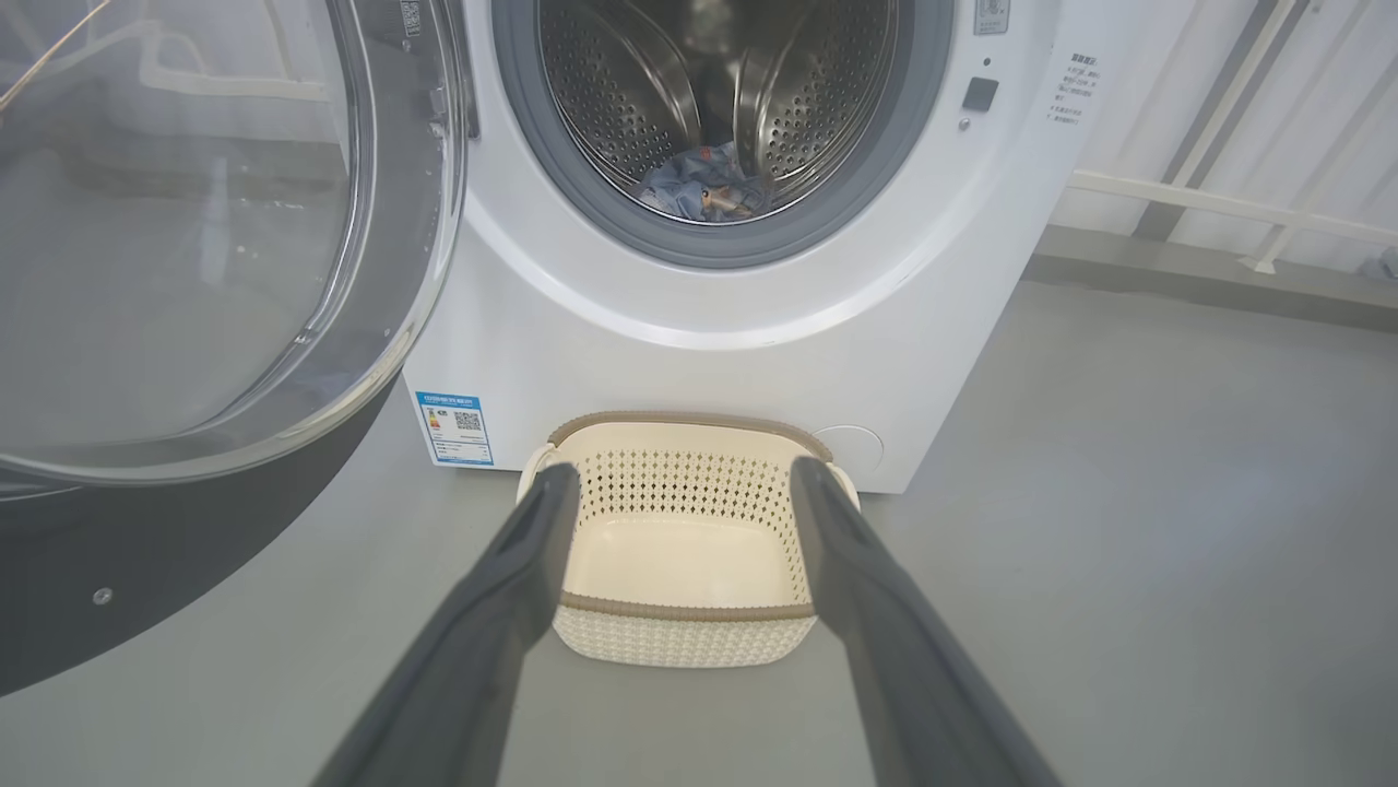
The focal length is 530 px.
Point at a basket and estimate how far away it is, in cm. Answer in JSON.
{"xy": [701, 580], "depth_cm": 53.5}
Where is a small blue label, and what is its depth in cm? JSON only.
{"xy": [453, 419], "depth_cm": 54.4}
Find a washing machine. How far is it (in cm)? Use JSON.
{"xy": [798, 309], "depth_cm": 48.6}
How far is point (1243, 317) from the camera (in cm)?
120.4
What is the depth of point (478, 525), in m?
0.554
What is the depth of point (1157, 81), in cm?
110.4
